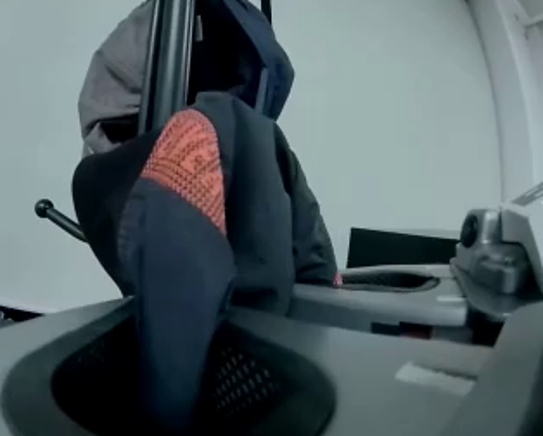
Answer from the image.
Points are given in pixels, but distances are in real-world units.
pixel (355, 296) → pixel (305, 16) length ... 36.3 inches.
more remote of pixel (400, 137) and pixel (23, 163) ... Pixel (400, 137).
pixel (2, 66) depth (from camera) ... 12.7 inches.
pixel (92, 293) depth from viewpoint ... 19.8 inches.
3D distance between pixel (400, 137) and pixel (2, 66) ... 50.4 inches.
nearest pick (pixel (305, 16), pixel (355, 296)) ... Pixel (355, 296).
pixel (64, 177) range from camera ... 17.4 inches.
